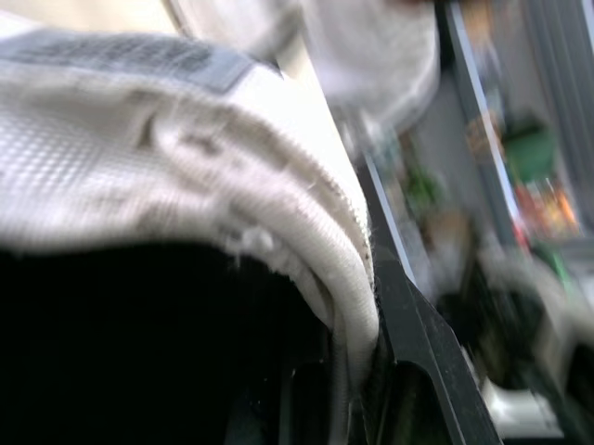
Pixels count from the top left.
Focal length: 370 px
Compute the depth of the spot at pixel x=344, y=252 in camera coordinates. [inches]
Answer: 2.3 inches, roughly.
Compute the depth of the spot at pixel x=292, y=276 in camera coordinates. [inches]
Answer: 2.4 inches, roughly.
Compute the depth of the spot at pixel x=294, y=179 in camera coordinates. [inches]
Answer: 2.3 inches, roughly.
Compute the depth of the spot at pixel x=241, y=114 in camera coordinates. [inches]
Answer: 2.2 inches, roughly.
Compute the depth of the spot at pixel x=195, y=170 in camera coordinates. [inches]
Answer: 2.3 inches, roughly.
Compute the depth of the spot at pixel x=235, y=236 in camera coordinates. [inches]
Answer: 2.3 inches, roughly.
